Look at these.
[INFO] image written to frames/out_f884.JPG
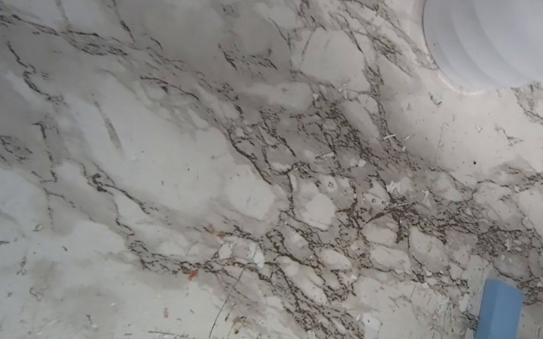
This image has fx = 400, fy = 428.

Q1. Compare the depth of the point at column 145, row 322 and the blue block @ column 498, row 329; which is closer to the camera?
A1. The point at column 145, row 322

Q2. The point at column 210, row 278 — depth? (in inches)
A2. Around 9 inches

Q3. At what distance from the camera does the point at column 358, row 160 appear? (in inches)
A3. Around 11 inches

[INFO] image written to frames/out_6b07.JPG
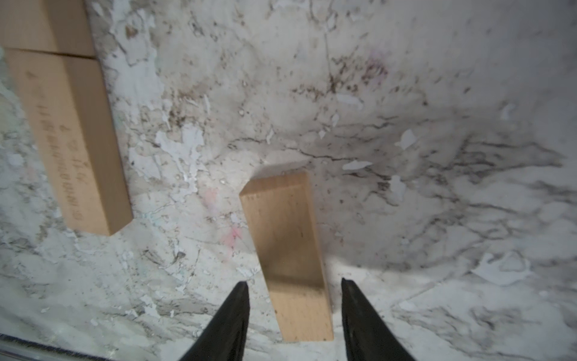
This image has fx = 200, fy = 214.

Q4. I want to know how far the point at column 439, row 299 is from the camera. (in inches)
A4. Around 4 inches

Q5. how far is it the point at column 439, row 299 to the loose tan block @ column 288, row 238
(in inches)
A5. Around 4 inches

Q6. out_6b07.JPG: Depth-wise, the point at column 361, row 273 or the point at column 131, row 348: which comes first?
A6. The point at column 361, row 273

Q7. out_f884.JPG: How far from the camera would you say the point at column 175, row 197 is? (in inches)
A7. Around 9 inches

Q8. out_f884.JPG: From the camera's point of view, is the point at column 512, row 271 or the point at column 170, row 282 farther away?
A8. The point at column 512, row 271

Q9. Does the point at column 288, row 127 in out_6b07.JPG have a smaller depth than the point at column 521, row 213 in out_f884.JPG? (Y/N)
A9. Y

